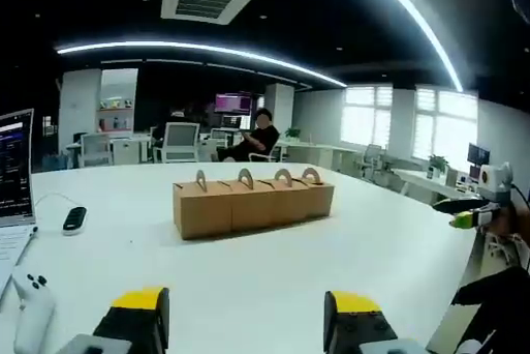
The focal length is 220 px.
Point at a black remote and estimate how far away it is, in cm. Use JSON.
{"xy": [73, 219], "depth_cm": 36.8}
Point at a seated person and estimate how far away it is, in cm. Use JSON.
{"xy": [254, 136], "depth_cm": 279.3}
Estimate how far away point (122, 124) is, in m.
3.41
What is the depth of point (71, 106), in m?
3.60
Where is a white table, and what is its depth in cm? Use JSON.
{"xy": [236, 278], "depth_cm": 29.4}
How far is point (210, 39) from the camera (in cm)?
308.7
